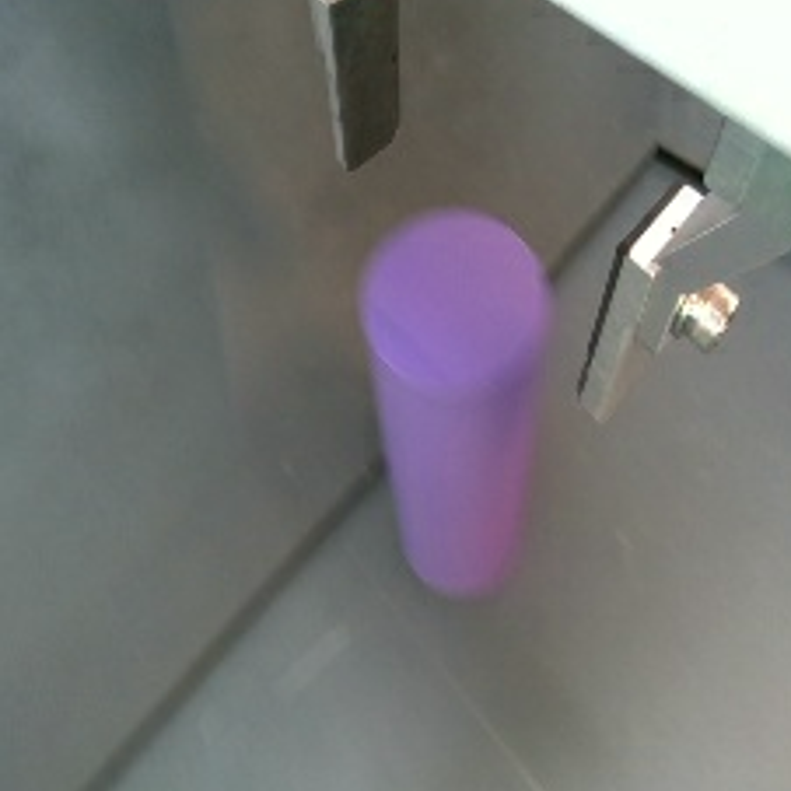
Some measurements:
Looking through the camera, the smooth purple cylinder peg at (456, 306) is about 0.146 meters away.
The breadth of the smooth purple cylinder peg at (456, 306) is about 0.045 meters.
